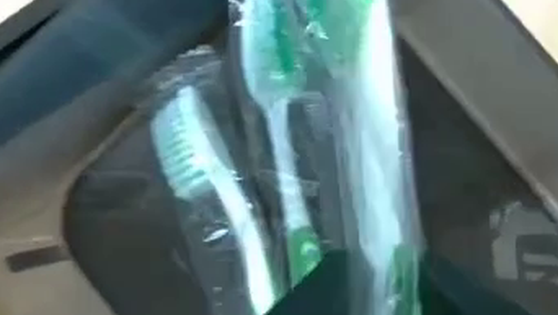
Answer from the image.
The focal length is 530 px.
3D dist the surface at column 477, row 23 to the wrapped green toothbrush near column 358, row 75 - 5.1 cm
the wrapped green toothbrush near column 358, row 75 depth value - 11.4 cm
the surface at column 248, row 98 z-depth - 13.6 cm
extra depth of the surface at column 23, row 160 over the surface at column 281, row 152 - 3.9 cm
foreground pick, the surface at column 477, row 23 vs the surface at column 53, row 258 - the surface at column 477, row 23
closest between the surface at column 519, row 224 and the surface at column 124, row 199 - the surface at column 519, row 224
